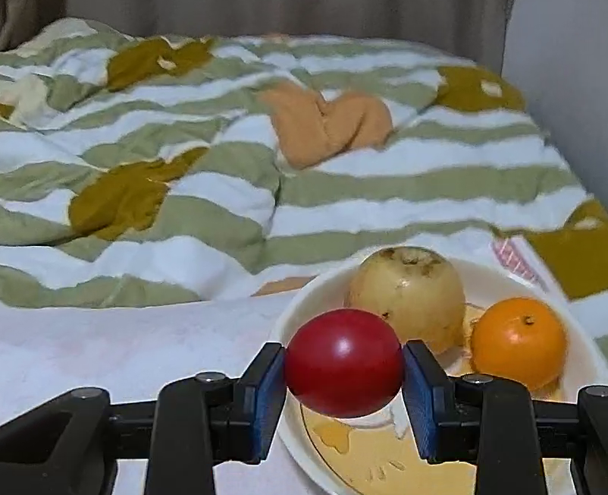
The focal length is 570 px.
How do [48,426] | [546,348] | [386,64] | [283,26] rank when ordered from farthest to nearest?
[283,26]
[386,64]
[546,348]
[48,426]

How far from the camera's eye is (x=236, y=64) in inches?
41.74

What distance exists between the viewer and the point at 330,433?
0.988 ft

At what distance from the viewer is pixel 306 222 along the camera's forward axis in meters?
0.762

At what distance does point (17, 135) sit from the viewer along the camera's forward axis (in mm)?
818

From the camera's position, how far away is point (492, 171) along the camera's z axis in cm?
82.9

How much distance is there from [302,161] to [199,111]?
22.2 centimetres

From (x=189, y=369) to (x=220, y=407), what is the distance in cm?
23.6

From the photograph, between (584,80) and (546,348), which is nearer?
(546,348)

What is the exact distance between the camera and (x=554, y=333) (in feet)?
0.995

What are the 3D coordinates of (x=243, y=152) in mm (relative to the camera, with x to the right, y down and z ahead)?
(-85, -132, 784)

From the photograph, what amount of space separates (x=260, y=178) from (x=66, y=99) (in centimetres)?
46.9

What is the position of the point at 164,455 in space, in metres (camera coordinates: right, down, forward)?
(-0.022, 0.032, 0.082)

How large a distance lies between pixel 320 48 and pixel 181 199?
65.4 centimetres

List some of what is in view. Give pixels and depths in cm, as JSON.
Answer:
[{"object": "red round fruit", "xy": [344, 361], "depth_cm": 14.1}, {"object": "orange", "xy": [518, 342], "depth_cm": 30.2}, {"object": "cream plate", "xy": [316, 466], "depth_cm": 25.6}, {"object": "yellow pear-like fruit", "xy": [408, 297], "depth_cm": 30.9}]

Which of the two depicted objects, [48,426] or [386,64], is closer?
[48,426]

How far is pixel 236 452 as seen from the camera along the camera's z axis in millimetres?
106

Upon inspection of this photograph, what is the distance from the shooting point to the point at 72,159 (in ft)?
2.637
